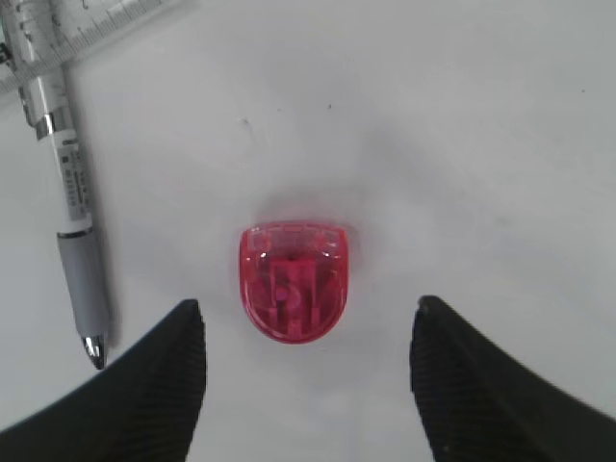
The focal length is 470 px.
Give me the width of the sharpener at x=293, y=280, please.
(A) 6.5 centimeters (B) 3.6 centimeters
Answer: (B)
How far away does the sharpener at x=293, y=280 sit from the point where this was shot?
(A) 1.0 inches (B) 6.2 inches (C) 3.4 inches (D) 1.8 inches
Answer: (B)
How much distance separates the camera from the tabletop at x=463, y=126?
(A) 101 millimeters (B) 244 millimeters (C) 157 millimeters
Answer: (C)
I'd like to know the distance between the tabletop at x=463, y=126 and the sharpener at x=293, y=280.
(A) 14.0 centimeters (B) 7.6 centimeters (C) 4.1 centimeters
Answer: (B)
